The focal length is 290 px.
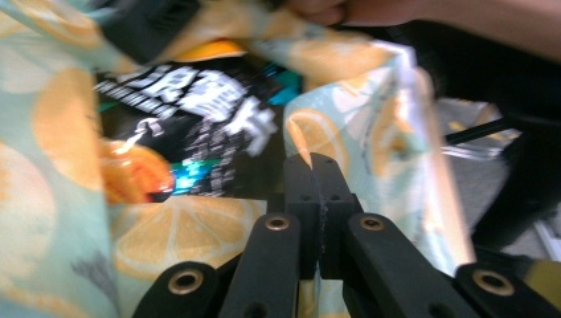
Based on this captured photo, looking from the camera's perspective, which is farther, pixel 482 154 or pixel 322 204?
pixel 482 154

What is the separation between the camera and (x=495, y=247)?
16.84 inches

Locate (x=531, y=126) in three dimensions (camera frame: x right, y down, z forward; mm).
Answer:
(233, -30, 265)

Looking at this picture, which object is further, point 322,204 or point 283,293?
point 322,204

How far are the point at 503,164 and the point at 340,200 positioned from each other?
143.7 cm

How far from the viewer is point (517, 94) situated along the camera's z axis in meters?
0.284

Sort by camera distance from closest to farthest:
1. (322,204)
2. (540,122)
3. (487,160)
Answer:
(322,204) → (540,122) → (487,160)

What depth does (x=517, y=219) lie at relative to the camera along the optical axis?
0.379 m

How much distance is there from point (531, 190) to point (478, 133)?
3.152 ft

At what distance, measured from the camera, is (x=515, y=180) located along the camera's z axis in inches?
13.79

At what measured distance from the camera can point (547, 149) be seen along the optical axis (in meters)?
0.303

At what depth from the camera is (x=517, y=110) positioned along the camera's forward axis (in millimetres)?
271

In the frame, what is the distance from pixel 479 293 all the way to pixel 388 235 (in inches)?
0.79

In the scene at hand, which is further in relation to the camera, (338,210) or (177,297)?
(338,210)

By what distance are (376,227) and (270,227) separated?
0.085 feet

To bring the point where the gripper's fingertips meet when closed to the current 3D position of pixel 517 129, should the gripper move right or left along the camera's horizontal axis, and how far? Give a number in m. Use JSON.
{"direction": "right", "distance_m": 0.219}

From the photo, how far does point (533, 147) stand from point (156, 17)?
38.8cm

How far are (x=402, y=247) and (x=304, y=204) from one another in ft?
0.086

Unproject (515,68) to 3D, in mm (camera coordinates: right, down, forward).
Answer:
(259, -100, 314)

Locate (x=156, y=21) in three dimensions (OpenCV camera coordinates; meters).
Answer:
(-0.039, -0.043, 0.090)

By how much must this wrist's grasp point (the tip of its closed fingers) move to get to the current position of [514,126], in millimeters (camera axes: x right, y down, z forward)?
(216, -39, 162)

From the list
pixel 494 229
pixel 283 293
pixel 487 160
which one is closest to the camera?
pixel 283 293

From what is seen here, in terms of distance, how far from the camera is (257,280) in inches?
2.11

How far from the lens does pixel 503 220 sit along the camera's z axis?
39.1cm

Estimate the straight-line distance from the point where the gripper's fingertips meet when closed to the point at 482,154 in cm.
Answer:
138.9

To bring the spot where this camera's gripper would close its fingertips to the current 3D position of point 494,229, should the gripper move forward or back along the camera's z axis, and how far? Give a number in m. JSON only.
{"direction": "forward", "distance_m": 0.294}

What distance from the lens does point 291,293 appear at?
5.1 cm
